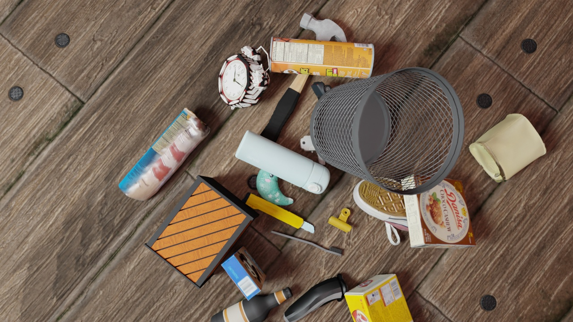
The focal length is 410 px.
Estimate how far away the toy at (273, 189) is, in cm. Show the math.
Edge pixels: (260, 169), (285, 205)
Real size parallel to the image plane ≈ 10.0 cm
Size in pixels = sqrt((285 - 260)^2 + (205 - 169)^2) = 44 px
Depth = focal length * real size / size in pixels = 410 * 10.0 / 44 = 93.2 cm
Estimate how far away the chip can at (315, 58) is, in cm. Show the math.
Edge pixels: (269, 54), (373, 61)
Real size parallel to the image plane ≈ 22.5 cm
Size in pixels = sqrt((373 - 269)^2 + (61 - 54)^2) = 104 px
Depth = focal length * real size / size in pixels = 410 * 22.5 / 104 = 88.7 cm
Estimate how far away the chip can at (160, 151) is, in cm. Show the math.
Edge pixels: (198, 118), (128, 197)
Real size parallel to the image plane ≈ 23.5 cm
Size in pixels = sqrt((198 - 128)^2 + (197 - 118)^2) = 106 px
Depth = focal length * real size / size in pixels = 410 * 23.5 / 106 = 90.9 cm
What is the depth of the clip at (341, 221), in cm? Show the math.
Edge pixels: (345, 207), (345, 232)
Real size parallel to the image plane ≈ 5.5 cm
Size in pixels = 232 - 207 = 25 px
Depth = focal length * real size / size in pixels = 410 * 5.5 / 25 = 90.2 cm
